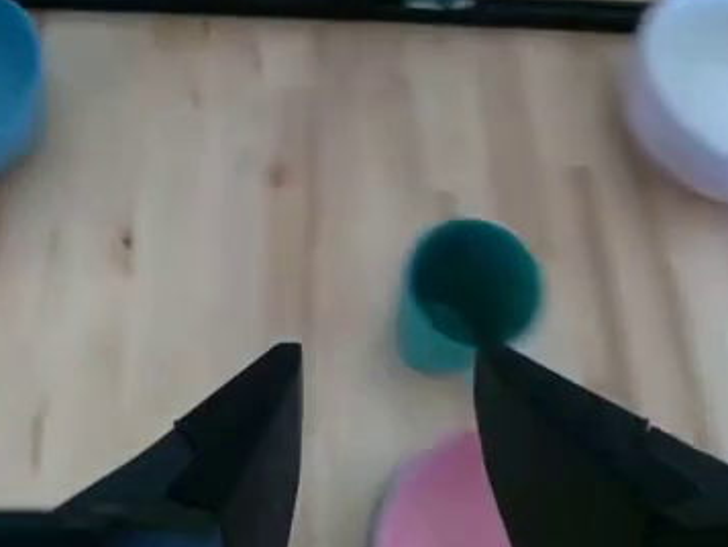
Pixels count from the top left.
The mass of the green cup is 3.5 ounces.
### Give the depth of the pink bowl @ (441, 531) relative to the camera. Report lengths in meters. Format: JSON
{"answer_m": 0.357}

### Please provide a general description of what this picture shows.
The picture shows a dark two-fingered gripper above a pale wooden surface, with a green cup near the centre and blue, white and pink items partly visible at the edges.

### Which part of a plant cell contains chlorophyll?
The chloroplast

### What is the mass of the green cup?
The mass of the green cup is 3.5 ounces.

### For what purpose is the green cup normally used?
It is normally used for holding a drink.

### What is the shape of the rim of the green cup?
Round

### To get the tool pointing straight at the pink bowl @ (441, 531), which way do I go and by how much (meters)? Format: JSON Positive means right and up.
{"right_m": 0.047, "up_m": -0.205}

